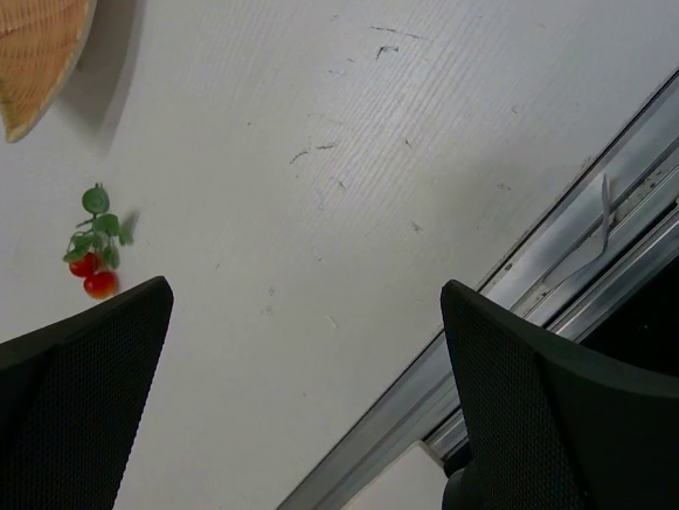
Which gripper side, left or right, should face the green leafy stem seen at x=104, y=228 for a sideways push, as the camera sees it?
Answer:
Left.
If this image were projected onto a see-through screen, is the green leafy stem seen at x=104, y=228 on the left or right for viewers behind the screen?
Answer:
Right.
